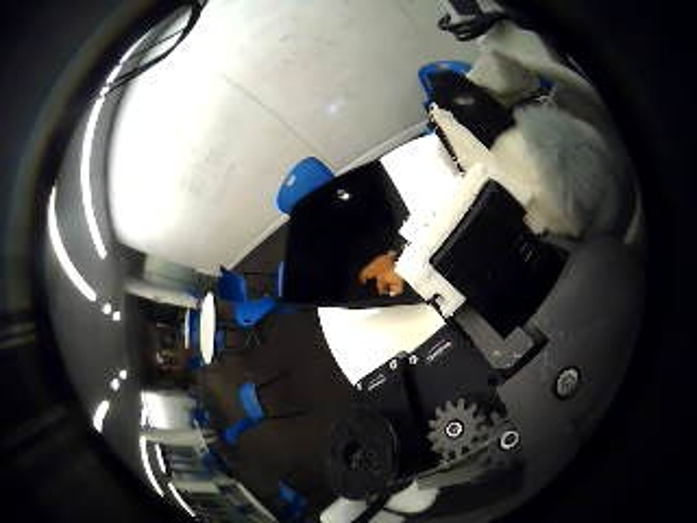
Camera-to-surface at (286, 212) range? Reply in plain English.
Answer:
The range from the camera to the surface at (286, 212) is 106cm.
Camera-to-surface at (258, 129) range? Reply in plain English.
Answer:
The range from the camera to the surface at (258, 129) is 121cm.
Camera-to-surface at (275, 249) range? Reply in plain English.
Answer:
The range from the camera to the surface at (275, 249) is 248cm.
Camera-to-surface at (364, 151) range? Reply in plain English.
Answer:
The range from the camera to the surface at (364, 151) is 169cm.
